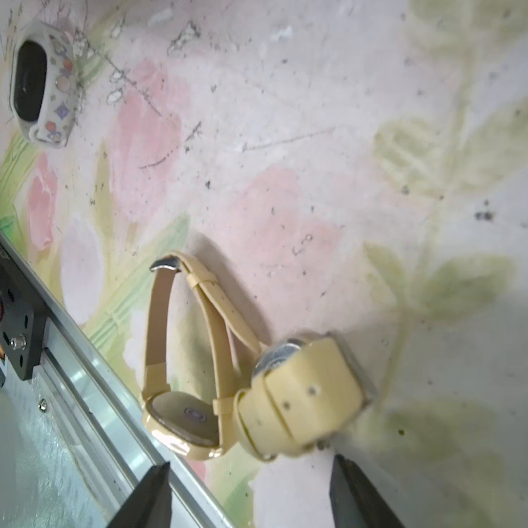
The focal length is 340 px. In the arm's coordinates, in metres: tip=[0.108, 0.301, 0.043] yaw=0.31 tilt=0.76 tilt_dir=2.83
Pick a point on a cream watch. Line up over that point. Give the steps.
Cream watch: pixel (303, 408)
Going straight down, the gripper lands at: (309, 436)
Gap right in the picture ≈ 0.026 m
Gap up in the picture ≈ 0.033 m
Picture right, in the arm's axes = (cos(yaw), sin(yaw)) = (cos(0.31), sin(0.31)) = (0.952, 0.305)
Picture up, in the arm's axes = (-sin(yaw), cos(yaw)) = (-0.305, 0.952)
Move = gap right × picture right + gap up × picture up = 0.026 × (0.952, 0.305) + 0.033 × (-0.305, 0.952) = (0.015, 0.039) m
Goal = tip + move = (0.108, 0.301) + (0.015, 0.039) = (0.123, 0.340) m
Distance to move = √(0.015² + 0.039²) = 0.042 m
Lined up before moving (within 0.02 m)? 0.042 ≥ 0.02, so no
